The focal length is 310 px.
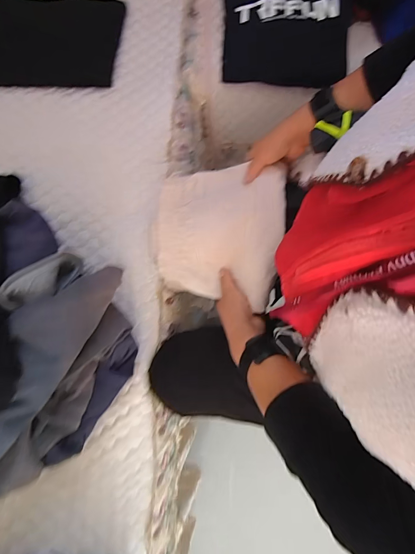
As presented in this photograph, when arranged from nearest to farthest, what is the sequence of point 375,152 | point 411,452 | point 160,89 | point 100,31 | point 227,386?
1. point 411,452
2. point 375,152
3. point 227,386
4. point 160,89
5. point 100,31

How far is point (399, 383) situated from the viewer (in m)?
0.184

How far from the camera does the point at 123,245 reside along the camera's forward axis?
23.22 inches

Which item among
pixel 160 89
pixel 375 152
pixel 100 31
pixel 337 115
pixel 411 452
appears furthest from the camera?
pixel 100 31

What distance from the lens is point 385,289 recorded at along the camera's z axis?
0.195m

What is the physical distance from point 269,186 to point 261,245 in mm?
97

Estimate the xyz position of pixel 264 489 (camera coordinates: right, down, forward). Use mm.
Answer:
(284, 1004, 1683)

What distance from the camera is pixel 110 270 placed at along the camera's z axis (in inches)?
19.62

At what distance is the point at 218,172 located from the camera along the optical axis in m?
0.517

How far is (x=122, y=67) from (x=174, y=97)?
0.153 meters

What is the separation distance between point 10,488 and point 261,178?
21.65 inches

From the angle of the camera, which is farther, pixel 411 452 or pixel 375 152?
pixel 375 152

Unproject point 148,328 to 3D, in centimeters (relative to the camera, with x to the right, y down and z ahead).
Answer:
(-10.1, 8.3, 57.5)

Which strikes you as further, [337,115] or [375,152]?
[337,115]

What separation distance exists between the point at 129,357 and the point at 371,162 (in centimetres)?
44.8

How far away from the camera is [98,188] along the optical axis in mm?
609

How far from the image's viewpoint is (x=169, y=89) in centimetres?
59.8

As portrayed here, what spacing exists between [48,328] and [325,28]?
0.698 meters

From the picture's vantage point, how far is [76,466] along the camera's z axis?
1.854 ft

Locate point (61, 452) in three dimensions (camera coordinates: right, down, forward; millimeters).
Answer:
(-206, 241, 502)

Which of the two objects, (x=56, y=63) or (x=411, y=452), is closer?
(x=411, y=452)

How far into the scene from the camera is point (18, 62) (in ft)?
2.324

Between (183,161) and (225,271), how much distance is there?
0.867 feet
